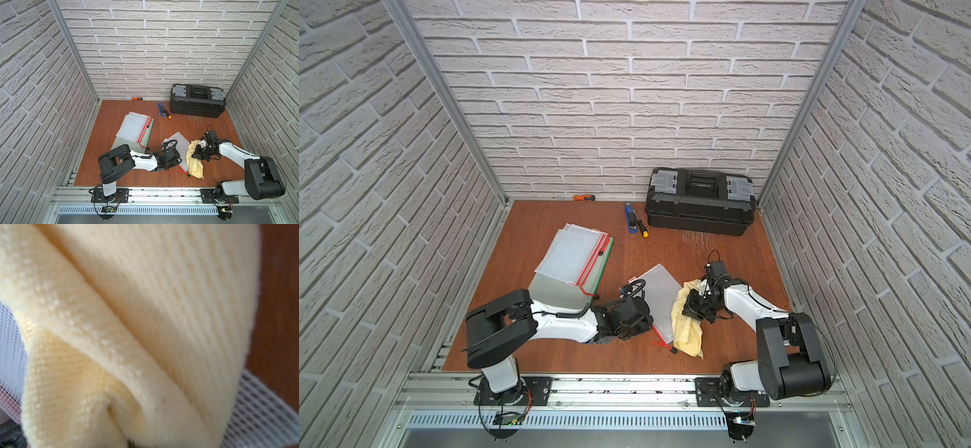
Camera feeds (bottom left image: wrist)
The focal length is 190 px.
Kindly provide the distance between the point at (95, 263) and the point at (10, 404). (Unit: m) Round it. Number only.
0.17
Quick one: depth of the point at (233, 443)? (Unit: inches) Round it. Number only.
3
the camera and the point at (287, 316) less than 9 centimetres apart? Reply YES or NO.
YES
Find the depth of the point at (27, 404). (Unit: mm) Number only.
57
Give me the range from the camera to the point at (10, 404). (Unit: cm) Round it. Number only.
15
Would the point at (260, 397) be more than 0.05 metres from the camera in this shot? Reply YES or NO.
YES
